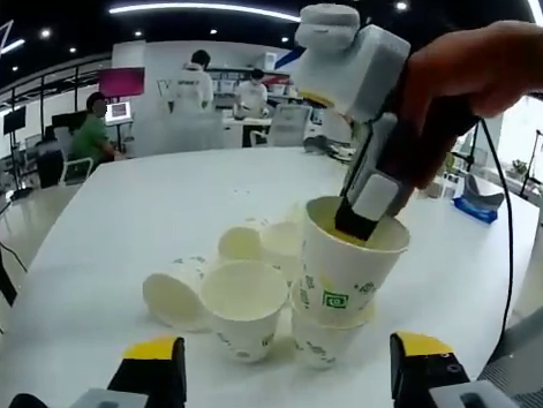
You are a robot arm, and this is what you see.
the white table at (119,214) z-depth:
0.474 m
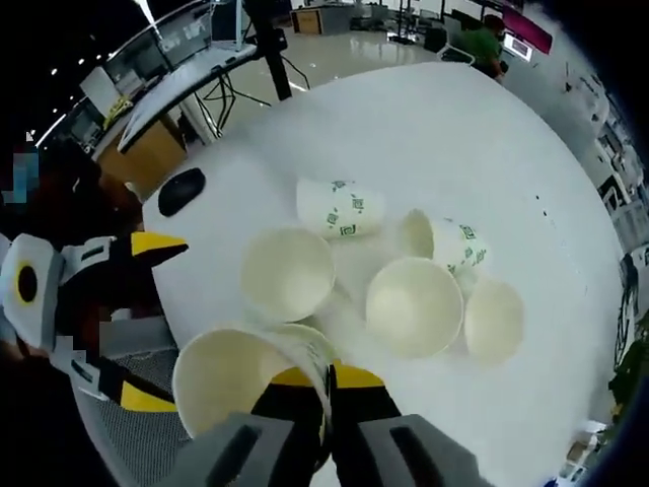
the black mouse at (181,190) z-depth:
0.271 m
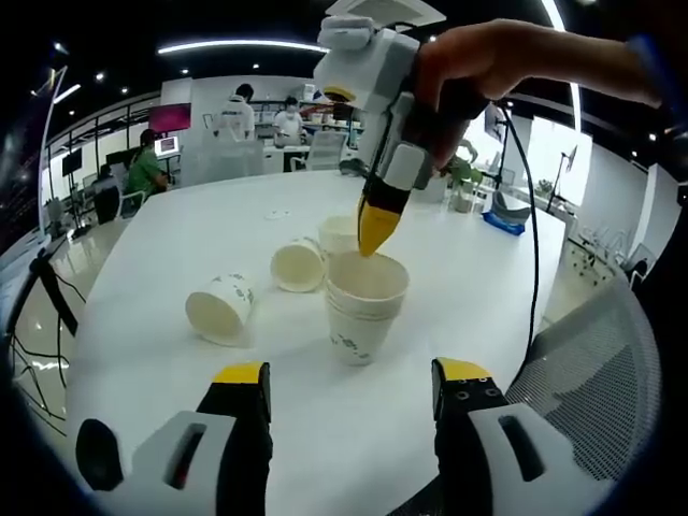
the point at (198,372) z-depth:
0.180 m
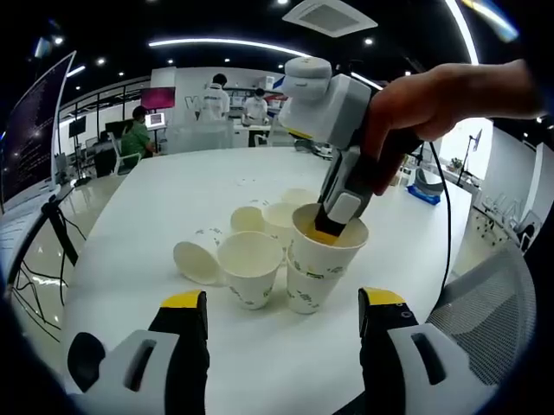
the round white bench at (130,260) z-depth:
0.235 m
